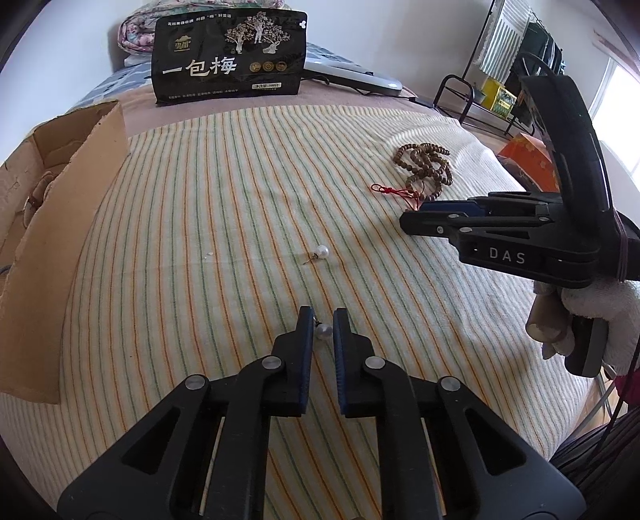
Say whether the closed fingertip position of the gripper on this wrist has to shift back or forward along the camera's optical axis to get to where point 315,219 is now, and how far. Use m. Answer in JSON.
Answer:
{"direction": "forward", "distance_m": 0.044}

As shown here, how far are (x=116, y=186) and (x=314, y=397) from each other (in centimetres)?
22.7

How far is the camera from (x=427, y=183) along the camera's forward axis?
238mm

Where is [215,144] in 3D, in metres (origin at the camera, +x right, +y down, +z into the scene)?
(-0.104, -0.107, 0.211)

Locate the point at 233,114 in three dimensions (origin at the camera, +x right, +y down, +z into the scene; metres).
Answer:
(-0.106, -0.166, 0.251)

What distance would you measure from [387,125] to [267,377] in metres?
0.347

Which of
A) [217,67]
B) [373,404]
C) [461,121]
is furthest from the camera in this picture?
[461,121]

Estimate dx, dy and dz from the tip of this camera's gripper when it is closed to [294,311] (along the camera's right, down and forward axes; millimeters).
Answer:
(-14, -3, 2)

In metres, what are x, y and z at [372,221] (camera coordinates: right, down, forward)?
(0.040, -0.024, 0.185)

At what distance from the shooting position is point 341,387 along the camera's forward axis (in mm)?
67

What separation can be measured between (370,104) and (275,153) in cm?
26.0

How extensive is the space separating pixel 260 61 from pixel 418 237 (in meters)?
0.333

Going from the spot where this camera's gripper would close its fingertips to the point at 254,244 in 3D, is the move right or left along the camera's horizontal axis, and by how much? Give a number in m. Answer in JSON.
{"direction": "left", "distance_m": 0.041}

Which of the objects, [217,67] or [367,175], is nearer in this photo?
[367,175]

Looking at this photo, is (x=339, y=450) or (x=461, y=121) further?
(x=461, y=121)

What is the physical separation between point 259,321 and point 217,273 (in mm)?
39

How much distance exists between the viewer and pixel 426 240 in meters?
0.186

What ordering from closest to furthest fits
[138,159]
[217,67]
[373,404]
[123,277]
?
[373,404] → [123,277] → [138,159] → [217,67]

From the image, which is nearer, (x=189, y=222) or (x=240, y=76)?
(x=189, y=222)

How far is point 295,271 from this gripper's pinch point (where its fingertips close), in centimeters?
3.2

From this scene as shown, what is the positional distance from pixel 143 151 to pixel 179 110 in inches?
4.39

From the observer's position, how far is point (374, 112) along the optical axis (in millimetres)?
332

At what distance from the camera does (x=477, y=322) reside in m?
0.150

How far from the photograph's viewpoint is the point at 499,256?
99 mm

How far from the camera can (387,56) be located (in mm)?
1361

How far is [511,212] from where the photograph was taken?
14.7 cm

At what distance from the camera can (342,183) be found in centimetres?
20.6
